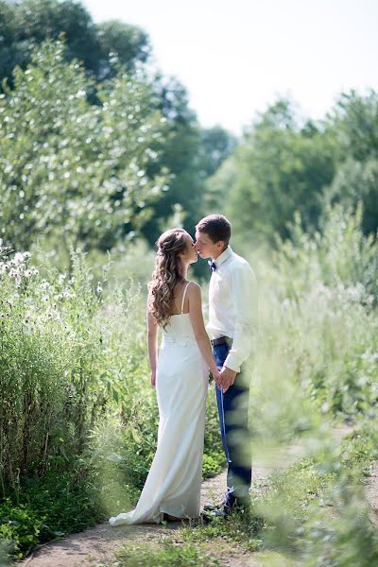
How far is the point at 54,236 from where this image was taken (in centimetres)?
1346

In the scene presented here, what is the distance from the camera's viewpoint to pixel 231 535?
16.3ft

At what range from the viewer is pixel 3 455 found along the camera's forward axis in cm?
544

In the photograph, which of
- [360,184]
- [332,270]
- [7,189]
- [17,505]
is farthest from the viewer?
[360,184]

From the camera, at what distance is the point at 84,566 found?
4.40 m

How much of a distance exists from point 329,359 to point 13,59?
7.11 meters

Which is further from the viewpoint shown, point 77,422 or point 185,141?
point 185,141

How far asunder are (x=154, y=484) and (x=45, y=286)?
5.48 feet

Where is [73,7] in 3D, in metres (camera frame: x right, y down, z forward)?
(-2.10, -5.02, 14.48)

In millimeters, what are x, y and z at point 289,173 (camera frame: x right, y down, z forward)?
(5358, -5861, 42438)

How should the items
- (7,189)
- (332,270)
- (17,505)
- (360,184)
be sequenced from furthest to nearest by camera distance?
(360,184), (332,270), (7,189), (17,505)

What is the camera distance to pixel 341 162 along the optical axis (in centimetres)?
3938

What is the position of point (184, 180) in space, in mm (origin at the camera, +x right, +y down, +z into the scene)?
(-186, -4515, 34781)

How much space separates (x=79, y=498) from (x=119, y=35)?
1483 cm

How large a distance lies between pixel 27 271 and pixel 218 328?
4.74ft

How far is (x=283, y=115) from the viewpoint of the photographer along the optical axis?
47.0m

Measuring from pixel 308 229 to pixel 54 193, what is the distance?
79.0 feet

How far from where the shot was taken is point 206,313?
10.5m

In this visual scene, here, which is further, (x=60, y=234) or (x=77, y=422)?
(x=60, y=234)

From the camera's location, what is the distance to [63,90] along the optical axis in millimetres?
12281

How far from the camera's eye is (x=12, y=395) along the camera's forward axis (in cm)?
552

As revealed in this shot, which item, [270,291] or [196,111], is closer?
[270,291]

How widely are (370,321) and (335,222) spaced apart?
5343 millimetres
